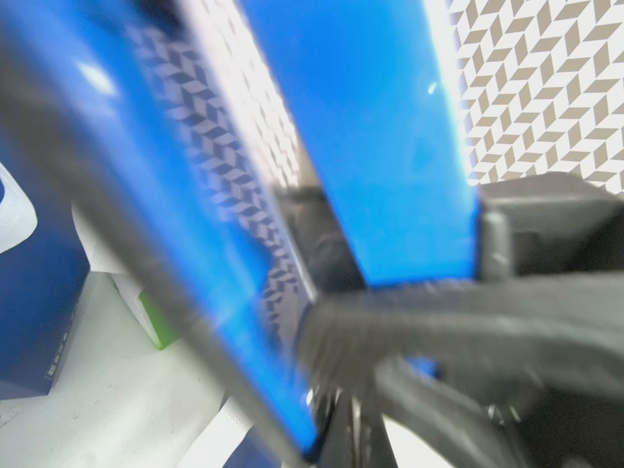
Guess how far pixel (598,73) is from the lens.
approx. 345 millimeters
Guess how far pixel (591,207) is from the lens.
approx. 65 millimeters
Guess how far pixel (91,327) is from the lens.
approx. 311 millimeters
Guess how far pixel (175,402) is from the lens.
approx. 286 millimeters
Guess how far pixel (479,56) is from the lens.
approx. 435 millimeters
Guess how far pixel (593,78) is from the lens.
approx. 350 millimeters
